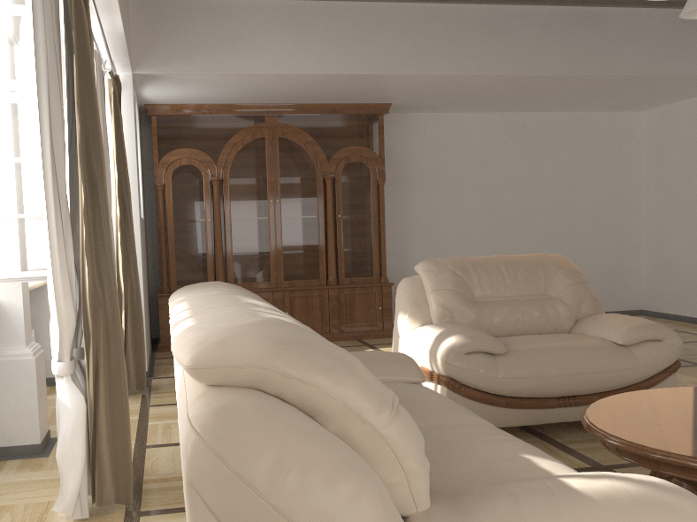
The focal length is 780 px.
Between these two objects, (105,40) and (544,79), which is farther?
(544,79)

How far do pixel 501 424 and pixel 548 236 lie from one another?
527cm

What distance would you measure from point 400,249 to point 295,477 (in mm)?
7176

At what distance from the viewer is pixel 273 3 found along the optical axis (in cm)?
604

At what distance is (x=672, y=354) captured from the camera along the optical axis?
4009mm

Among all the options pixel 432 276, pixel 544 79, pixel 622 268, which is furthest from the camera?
pixel 622 268

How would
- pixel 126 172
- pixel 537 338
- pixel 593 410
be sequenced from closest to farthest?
pixel 593 410 < pixel 537 338 < pixel 126 172

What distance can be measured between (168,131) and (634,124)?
17.0ft

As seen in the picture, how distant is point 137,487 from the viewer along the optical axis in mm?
3320

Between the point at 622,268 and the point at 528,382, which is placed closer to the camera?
the point at 528,382

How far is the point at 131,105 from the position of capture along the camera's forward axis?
582 centimetres

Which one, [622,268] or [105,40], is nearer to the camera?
[105,40]

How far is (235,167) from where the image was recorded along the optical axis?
744cm

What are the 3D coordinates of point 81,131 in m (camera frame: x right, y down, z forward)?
(-1.00, -0.49, 2.92)

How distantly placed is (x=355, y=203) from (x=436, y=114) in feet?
5.01

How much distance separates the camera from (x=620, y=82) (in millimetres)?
7093

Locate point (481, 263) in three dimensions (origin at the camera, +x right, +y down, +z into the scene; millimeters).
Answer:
(766, 17, 4557)

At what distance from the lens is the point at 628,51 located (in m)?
6.74

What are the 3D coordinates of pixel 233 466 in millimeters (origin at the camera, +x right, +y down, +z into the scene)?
(-188, 338, 1268)

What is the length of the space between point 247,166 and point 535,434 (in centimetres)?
432

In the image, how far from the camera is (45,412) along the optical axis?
13.3 feet

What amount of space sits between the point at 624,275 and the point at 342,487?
8.34 m

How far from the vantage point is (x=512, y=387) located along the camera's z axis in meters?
3.82
